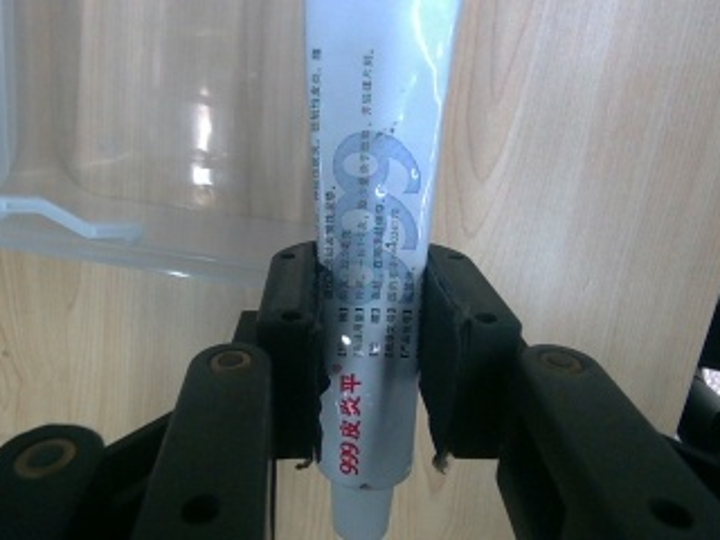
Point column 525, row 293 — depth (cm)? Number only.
27
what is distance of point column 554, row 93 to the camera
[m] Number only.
0.24
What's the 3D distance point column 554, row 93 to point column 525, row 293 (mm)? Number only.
100
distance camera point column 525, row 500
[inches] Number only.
3
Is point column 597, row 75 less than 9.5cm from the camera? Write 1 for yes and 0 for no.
0
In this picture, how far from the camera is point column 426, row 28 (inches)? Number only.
3
